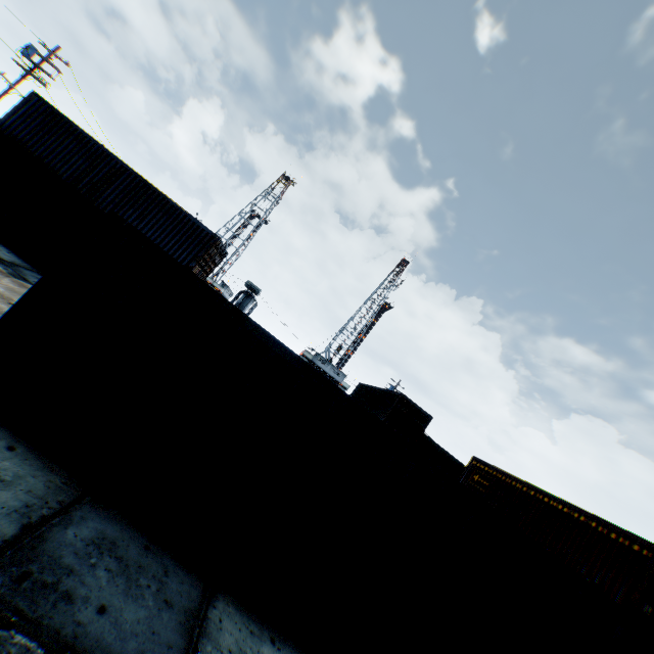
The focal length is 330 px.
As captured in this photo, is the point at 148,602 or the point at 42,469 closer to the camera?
the point at 148,602

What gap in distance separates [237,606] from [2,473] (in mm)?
3174

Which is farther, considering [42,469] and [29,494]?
[42,469]

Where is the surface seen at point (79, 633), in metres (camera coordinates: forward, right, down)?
(2.73, -2.07, 2.56)

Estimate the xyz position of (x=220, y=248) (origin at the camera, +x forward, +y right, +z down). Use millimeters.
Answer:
(18516, -6047, -4426)

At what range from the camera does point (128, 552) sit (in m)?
3.78

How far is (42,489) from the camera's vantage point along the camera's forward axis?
3.73m

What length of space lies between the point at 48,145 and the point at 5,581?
21.7 m

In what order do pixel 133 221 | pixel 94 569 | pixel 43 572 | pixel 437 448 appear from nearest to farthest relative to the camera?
pixel 43 572 < pixel 94 569 < pixel 133 221 < pixel 437 448

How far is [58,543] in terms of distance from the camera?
330cm

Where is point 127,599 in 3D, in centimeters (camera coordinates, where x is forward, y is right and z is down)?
(328, -200, 273)

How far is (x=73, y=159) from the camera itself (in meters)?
17.0

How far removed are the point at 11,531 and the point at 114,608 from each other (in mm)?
1212

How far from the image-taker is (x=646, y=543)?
12.6 m

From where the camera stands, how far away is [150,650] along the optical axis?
9.84 feet

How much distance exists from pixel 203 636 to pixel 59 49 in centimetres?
3103

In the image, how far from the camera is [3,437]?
400 centimetres

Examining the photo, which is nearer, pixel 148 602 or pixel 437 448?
pixel 148 602

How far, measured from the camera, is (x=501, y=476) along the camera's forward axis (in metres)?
20.7

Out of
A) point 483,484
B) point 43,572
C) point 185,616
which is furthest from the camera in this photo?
point 483,484

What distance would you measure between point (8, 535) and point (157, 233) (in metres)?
16.8

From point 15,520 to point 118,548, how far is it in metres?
1.06

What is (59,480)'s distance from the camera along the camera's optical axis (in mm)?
4016
